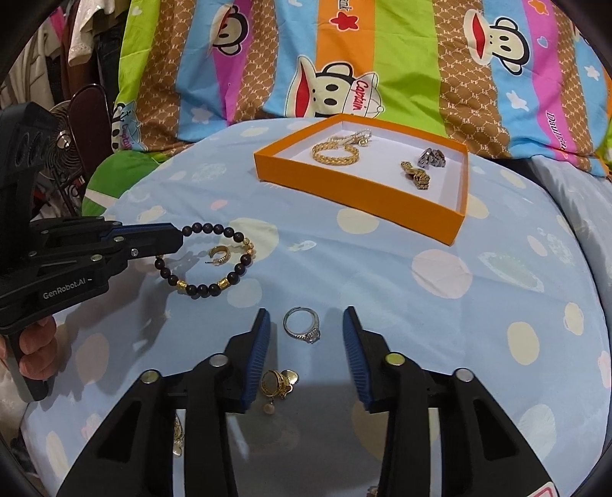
Input: Which is closer to where the photo was taken from, the surface at (x=288, y=293) or the surface at (x=278, y=101)?
[a] the surface at (x=288, y=293)
[b] the surface at (x=278, y=101)
Output: [a] the surface at (x=288, y=293)
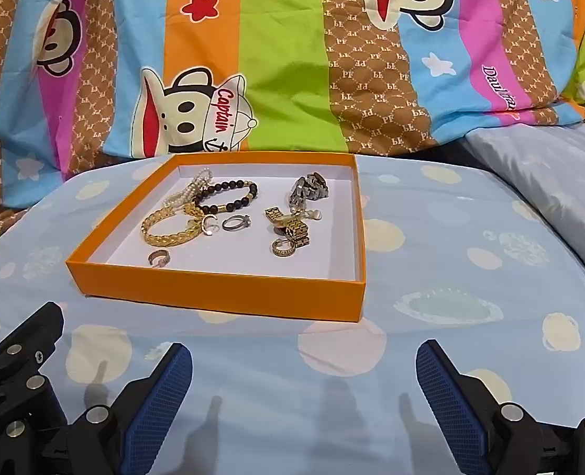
Input: Which is closer to where the photo was taken from, the surface at (x=214, y=2) or the surface at (x=349, y=183)?
[a] the surface at (x=214, y=2)
[b] the surface at (x=349, y=183)
Output: [b] the surface at (x=349, y=183)
